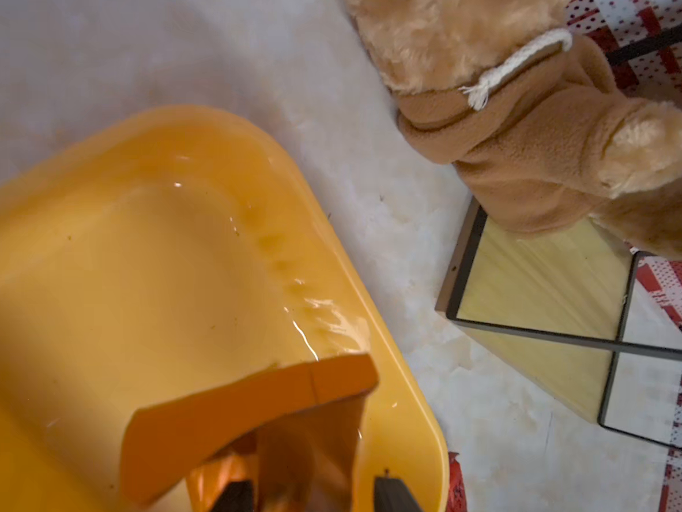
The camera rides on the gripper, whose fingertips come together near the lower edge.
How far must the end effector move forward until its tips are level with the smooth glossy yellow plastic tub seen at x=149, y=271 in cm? 11.3
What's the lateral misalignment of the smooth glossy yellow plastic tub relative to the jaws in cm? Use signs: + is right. -8.0
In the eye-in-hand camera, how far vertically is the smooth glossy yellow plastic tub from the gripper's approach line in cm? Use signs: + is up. 0.4
